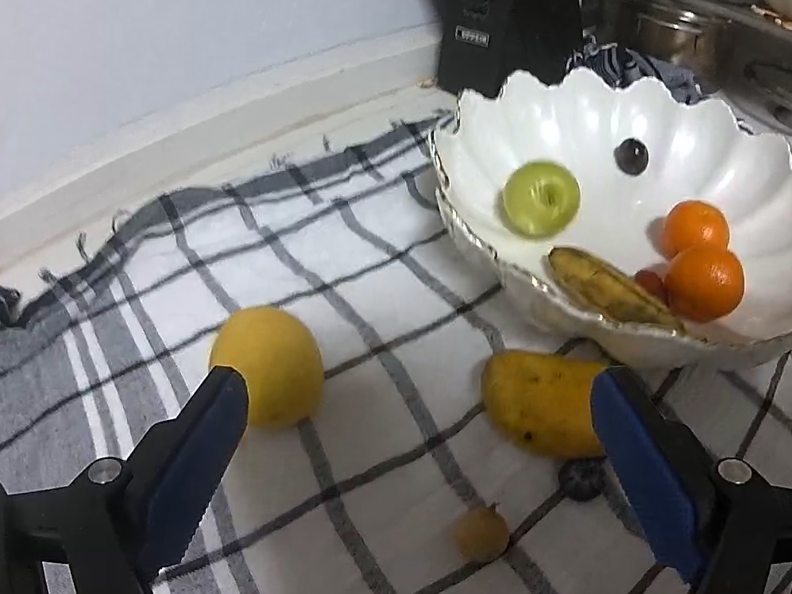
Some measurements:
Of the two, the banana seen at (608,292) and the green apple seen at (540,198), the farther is the green apple.
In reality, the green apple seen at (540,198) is 4.6 centimetres wide.
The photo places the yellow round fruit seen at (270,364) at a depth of 19.8 centimetres.
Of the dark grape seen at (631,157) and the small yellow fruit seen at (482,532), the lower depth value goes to the small yellow fruit.
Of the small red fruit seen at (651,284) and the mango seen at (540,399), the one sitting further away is the small red fruit.
